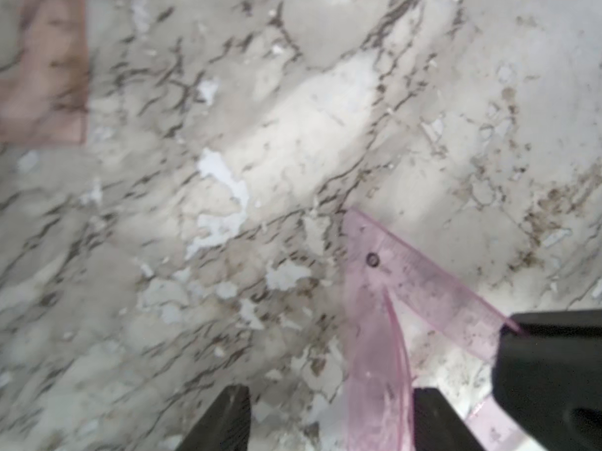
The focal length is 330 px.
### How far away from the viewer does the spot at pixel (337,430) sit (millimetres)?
Depth: 110 mm.

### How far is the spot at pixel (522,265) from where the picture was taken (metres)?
The spot at pixel (522,265) sits about 0.11 m away.

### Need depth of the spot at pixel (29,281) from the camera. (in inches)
4 in, roughly.

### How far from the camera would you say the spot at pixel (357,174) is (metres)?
About 0.10 m.

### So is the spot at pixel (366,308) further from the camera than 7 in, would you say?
no

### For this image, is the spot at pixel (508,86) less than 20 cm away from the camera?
yes

